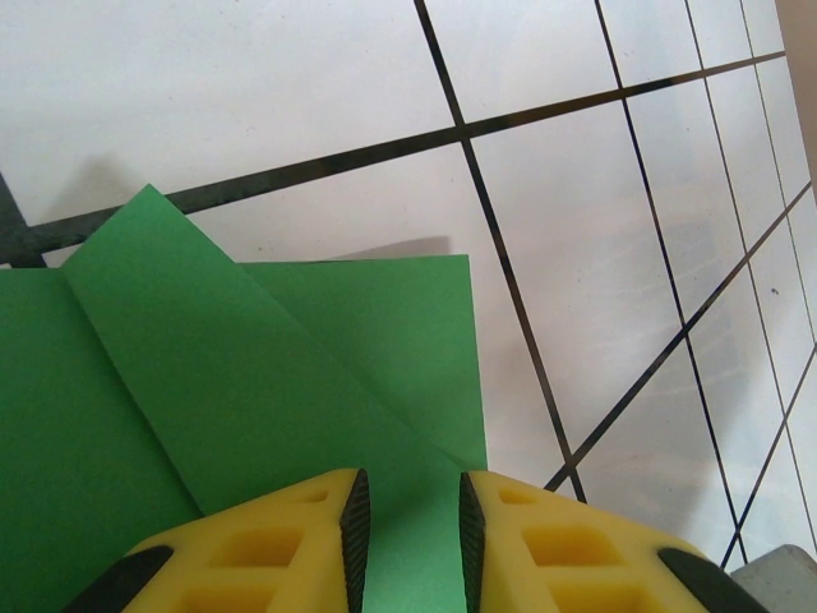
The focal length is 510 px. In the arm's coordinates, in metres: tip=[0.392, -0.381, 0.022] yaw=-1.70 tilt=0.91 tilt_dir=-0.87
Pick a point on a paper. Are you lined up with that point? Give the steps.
Paper: pixel (254, 383)
Spot straight below the gripper: (380, 485)
Gap right in the image ≈ -0.027 m
Gap up in the image ≈ 0.020 m
Image right, in the arm's axes = (cos(yaw), sin(yaw)) = (cos(-1.70), sin(-1.70)) = (-0.129, -0.992)
Image up, in the arm's axes = (-sin(yaw), cos(yaw)) = (0.992, -0.129)
Move = gap right * image right + gap up * image up = -0.027 * (-0.129, -0.992) + 0.020 * (0.992, -0.129) = (0.023, 0.024) m
Goal = tip + move = (0.392, -0.381) + (0.023, 0.024) = (0.415, -0.357) m
Length of the move = sqrt(0.023^2 + 0.024^2) = 0.033 m
Lined up (within 0.02 m)? 0.033 >= 0.02, so no
